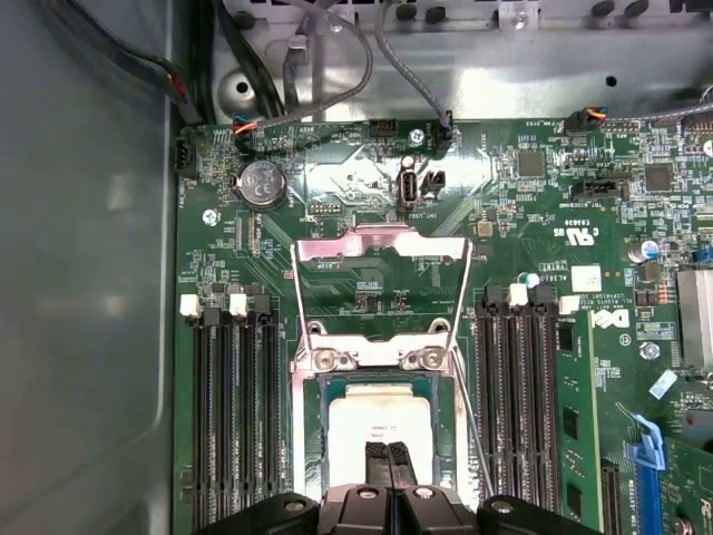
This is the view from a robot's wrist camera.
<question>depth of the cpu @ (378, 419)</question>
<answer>About 7.2 inches.</answer>
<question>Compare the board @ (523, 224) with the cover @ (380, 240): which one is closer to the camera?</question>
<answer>The cover.</answer>
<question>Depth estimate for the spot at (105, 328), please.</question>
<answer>About 5.9 inches.</answer>
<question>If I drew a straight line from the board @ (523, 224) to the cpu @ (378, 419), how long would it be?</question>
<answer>About 4.2 inches.</answer>
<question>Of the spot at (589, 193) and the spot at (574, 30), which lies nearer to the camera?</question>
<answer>The spot at (589, 193).</answer>
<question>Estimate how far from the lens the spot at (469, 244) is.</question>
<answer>About 5.8 inches.</answer>
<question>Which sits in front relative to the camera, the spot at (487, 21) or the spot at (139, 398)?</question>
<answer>The spot at (139, 398).</answer>
